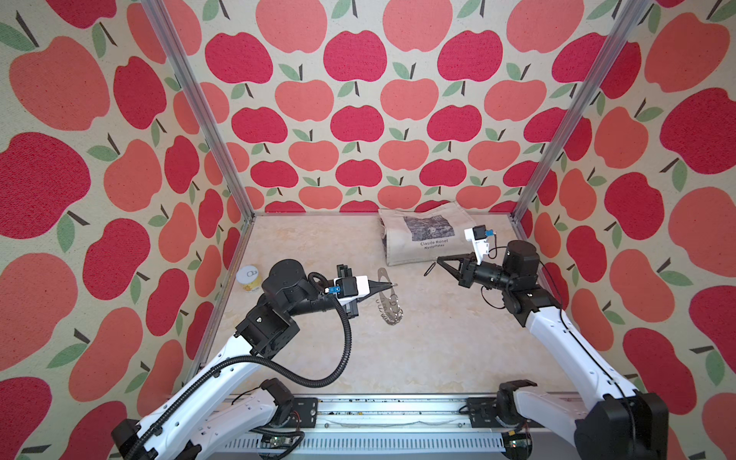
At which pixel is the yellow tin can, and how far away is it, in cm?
(249, 276), 97.2 cm
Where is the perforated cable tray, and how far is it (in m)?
(405, 441), 0.714 m
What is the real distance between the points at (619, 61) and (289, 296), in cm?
106.3
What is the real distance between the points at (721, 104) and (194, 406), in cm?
106.6
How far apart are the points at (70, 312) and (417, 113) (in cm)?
101.6
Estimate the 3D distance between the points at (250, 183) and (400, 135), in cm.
63.9
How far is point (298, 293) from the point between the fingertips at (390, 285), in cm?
18.3
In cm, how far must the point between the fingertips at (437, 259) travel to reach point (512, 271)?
18.4
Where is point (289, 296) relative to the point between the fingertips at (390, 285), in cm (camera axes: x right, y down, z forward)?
-17.6, 0.5, -8.6
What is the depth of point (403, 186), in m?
1.180
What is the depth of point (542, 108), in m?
0.925
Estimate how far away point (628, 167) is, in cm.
73.0
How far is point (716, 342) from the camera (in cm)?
54.4
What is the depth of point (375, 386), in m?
0.799
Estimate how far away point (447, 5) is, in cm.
74.9
